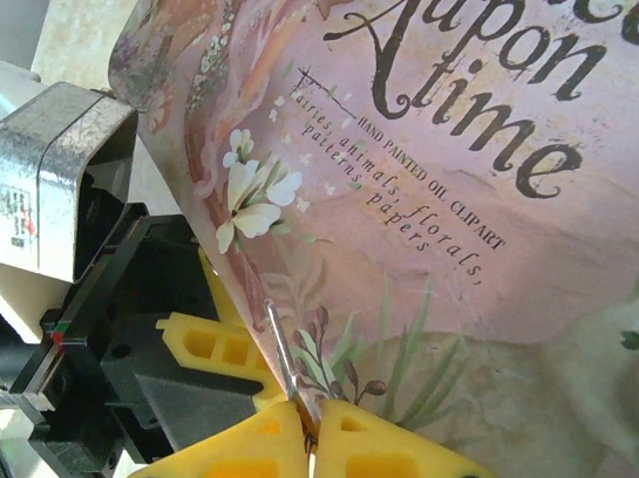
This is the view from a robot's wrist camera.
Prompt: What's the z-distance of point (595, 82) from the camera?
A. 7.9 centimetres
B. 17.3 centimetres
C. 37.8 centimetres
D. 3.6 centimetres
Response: A

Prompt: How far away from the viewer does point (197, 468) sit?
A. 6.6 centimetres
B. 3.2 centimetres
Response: A

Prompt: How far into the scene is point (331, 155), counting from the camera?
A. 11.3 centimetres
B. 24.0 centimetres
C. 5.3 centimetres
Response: A

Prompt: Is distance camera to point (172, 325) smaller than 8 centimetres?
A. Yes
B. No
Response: B

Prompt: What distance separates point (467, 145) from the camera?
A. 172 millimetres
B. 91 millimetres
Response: B

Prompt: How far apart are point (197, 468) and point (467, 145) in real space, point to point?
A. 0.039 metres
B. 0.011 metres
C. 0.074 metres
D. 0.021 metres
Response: C

